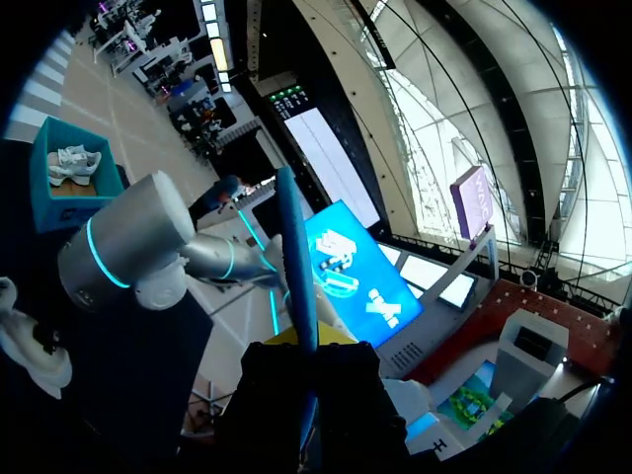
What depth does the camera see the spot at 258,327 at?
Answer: around 340.9cm
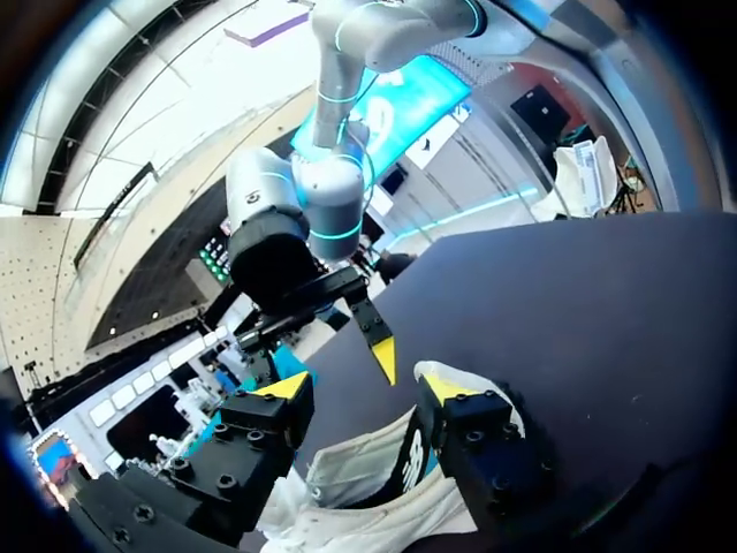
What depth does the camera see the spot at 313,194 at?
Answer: around 31.7cm
